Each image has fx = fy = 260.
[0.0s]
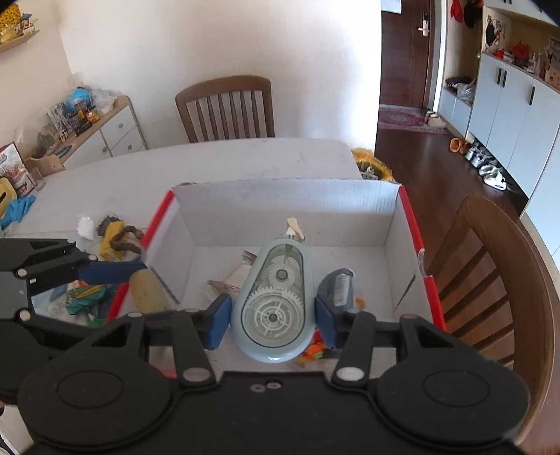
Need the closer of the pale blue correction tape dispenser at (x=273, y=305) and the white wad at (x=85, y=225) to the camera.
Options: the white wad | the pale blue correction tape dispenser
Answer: the pale blue correction tape dispenser
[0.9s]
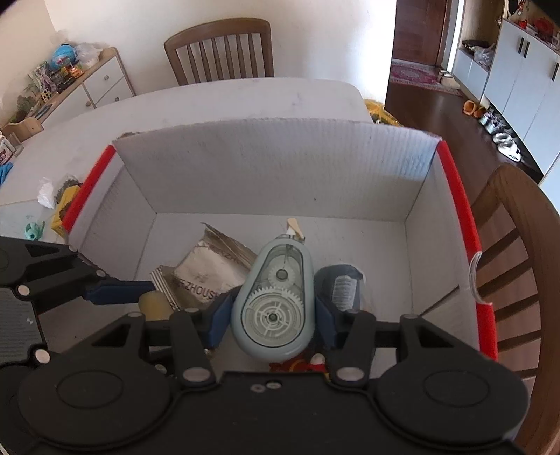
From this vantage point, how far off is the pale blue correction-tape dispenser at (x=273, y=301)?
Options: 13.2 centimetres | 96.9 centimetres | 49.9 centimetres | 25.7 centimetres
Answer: 13.2 centimetres
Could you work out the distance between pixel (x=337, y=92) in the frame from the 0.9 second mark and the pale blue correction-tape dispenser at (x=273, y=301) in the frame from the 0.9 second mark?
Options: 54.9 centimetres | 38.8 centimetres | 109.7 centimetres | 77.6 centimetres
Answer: 38.8 centimetres
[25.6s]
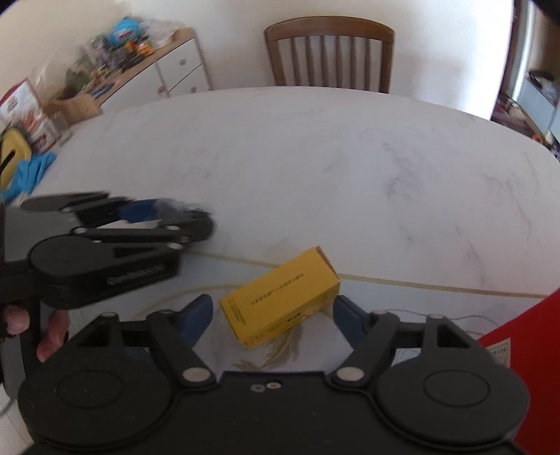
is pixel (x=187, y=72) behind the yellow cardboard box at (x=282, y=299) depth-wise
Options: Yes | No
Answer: Yes
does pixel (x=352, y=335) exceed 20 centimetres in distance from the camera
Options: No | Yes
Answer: No
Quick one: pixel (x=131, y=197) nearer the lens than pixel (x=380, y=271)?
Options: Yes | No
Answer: No
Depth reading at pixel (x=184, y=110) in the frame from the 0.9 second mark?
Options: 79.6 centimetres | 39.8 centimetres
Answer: 39.8 centimetres
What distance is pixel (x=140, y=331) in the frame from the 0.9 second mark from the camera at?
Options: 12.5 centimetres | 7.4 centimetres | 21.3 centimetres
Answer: 7.4 centimetres
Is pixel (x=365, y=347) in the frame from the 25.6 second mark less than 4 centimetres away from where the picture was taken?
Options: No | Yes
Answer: No
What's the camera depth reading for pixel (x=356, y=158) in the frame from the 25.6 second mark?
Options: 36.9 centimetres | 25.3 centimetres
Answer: 25.3 centimetres
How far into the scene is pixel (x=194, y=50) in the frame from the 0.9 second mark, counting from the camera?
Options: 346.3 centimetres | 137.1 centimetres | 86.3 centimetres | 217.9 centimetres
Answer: 86.3 centimetres
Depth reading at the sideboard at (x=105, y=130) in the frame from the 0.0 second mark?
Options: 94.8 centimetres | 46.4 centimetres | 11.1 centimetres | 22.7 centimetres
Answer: 94.8 centimetres
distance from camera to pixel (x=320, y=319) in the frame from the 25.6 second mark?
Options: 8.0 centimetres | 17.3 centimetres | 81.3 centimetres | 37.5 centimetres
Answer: 17.3 centimetres
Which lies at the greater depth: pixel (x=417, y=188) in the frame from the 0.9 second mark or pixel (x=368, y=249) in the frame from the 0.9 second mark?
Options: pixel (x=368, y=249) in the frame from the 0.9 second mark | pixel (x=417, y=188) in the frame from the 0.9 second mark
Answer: pixel (x=368, y=249) in the frame from the 0.9 second mark
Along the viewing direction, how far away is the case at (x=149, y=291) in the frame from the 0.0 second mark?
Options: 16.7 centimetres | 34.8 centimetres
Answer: 16.7 centimetres
